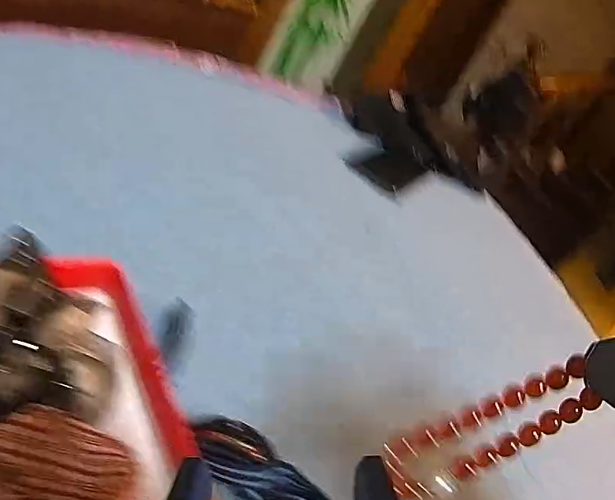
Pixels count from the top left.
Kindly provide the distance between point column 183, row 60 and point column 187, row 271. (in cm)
roughly 44.3 centimetres

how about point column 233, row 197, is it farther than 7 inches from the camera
Yes.

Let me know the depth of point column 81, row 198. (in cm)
That's 31.7 centimetres.

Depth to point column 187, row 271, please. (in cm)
30.7 centimetres.

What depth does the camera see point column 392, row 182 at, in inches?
Its depth is about 22.9 inches.

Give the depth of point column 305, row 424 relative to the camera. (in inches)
Depth: 9.9 inches.

